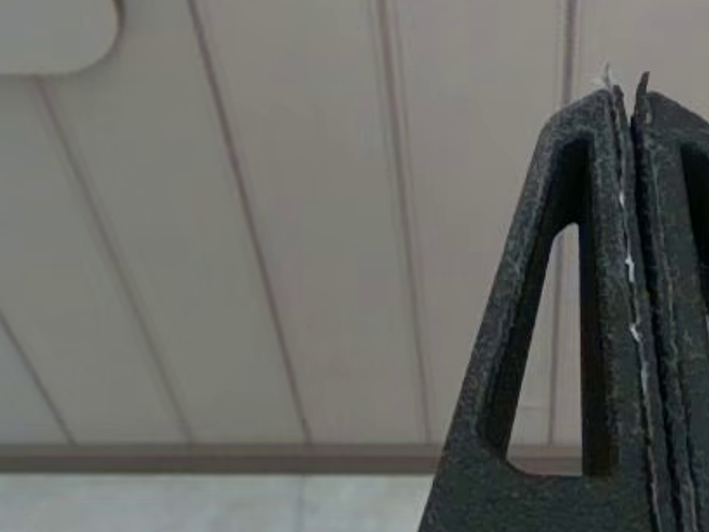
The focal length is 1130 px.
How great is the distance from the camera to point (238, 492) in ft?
3.831

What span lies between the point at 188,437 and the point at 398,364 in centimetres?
24.6

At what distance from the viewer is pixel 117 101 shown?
2.628 feet

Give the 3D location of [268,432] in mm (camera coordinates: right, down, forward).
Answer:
(-78, 158, 1141)

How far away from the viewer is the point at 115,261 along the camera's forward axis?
3.097 feet

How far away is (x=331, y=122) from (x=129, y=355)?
1.158 feet

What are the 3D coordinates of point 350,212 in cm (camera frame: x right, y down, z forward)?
(-0.1, -4.1, 87.4)

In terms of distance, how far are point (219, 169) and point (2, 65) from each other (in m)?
0.163

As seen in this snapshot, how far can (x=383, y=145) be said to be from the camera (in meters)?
0.812

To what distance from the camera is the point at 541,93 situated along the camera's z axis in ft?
2.481

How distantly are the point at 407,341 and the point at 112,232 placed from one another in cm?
26.4

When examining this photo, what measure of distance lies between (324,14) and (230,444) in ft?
1.835

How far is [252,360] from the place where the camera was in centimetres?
104.2

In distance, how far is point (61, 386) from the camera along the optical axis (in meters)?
1.099

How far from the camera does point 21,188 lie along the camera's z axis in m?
0.883

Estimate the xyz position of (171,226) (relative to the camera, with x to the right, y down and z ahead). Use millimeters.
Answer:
(-136, -31, 903)

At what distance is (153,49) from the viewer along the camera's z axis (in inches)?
30.01
